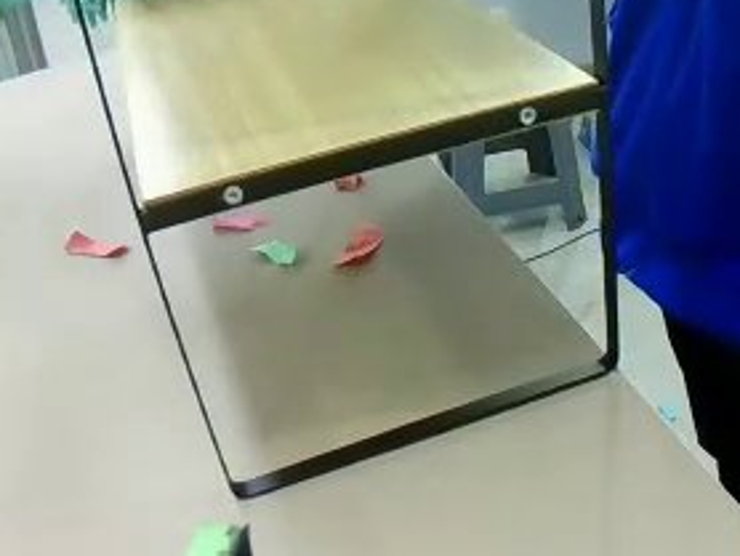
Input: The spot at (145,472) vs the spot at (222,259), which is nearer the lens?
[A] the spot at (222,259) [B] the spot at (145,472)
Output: B
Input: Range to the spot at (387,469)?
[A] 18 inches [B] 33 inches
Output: A
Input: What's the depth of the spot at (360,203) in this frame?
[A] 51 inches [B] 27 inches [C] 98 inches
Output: B
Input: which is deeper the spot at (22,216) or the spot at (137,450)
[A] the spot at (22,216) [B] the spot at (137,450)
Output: A
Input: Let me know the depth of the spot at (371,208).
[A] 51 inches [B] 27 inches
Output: B
